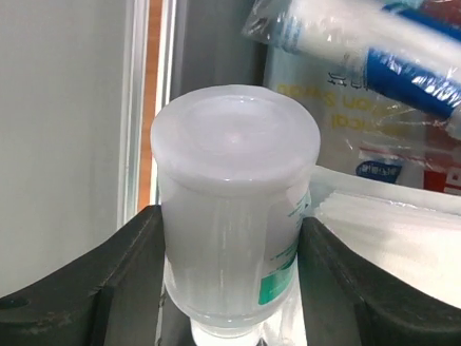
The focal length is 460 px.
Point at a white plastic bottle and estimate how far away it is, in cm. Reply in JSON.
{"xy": [233, 133], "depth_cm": 12.0}
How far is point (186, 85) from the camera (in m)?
0.17
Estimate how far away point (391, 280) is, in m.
0.09
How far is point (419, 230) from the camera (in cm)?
13.9
